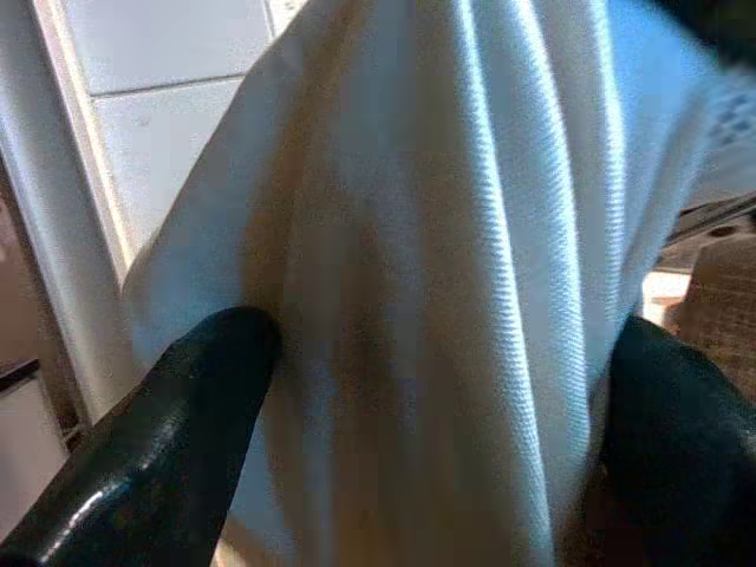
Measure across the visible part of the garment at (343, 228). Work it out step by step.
Actual size ≈ 8.0 cm
Edge pixels: (196, 166), (612, 344)
Apparent size = sqrt((612 - 196)^2 + (344 - 166)^2) = 452 px
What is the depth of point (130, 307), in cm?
10.5
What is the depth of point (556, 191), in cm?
6.1
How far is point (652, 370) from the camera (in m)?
0.07
